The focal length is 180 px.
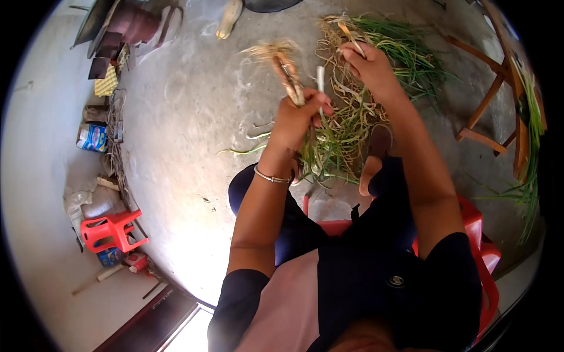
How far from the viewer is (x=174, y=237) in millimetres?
1220

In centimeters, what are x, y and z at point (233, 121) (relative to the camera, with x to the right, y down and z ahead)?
(-21.6, -26.9, 86.2)

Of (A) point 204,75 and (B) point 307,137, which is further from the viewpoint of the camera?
(A) point 204,75

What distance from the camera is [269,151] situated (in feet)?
0.92

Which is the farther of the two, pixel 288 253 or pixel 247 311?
pixel 288 253

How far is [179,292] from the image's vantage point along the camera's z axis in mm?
1450

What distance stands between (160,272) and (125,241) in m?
0.62

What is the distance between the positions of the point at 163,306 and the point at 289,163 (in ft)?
6.65

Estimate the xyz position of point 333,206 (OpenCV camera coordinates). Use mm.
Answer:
(266, 147, 812)

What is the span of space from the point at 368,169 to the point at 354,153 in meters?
0.11

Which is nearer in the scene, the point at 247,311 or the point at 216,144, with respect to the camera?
the point at 247,311

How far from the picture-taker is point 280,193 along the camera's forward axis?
309mm

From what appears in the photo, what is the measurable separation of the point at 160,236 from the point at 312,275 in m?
1.55

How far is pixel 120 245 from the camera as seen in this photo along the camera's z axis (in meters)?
1.14

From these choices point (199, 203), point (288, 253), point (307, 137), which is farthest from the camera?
point (199, 203)

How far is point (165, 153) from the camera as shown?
1054 mm

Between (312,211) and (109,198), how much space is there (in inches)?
79.74

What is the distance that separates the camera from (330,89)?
2.255ft

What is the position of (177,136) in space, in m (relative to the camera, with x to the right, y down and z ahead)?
(-0.621, -0.244, 0.986)

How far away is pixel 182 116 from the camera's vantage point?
942mm

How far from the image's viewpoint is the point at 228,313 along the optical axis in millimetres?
183

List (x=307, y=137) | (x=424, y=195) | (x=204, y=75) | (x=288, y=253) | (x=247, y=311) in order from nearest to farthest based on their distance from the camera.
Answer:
(x=247, y=311) → (x=424, y=195) → (x=307, y=137) → (x=288, y=253) → (x=204, y=75)

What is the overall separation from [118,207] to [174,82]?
1.53m
